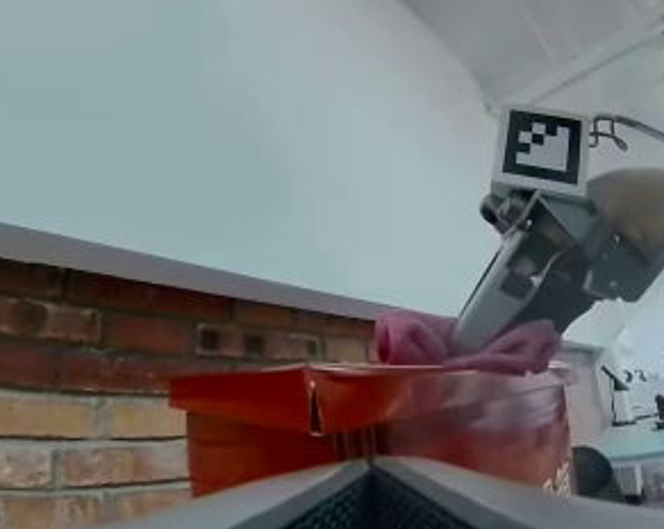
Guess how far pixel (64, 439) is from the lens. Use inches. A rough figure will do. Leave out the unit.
13

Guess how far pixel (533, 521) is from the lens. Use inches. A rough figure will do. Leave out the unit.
2

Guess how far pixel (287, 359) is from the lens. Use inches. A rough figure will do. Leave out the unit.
23

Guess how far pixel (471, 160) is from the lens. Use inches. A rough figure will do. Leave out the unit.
50

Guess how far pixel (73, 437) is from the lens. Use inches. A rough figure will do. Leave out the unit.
13

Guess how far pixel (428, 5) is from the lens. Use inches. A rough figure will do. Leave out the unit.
64

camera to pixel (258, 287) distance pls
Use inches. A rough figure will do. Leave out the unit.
18

